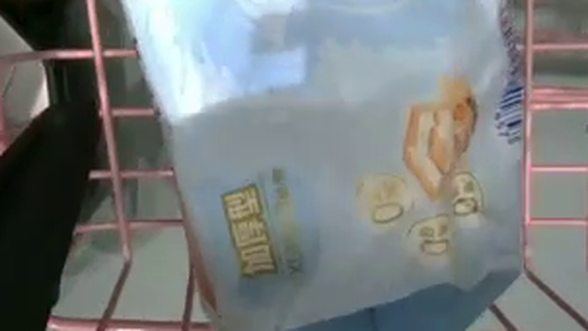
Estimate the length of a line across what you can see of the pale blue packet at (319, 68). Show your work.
Real size ≈ 7.3 cm
Edge pixels: (150, 86), (514, 48)
Size in pixels = √((514 − 150)² + (86 − 48)²) = 366 px
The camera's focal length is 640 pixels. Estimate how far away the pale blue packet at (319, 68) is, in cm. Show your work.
Distance from the camera = focal length × real size ÷ size in pixels = 640 × 7.3 ÷ 366 = 12.8 cm
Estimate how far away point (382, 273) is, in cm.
12.9
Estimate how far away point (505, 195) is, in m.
0.133
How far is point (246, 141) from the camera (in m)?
0.124
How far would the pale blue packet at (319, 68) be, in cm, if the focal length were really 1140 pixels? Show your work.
Distance from the camera = focal length × real size ÷ size in pixels = 1140 × 7.3 ÷ 366 = 22.7 cm
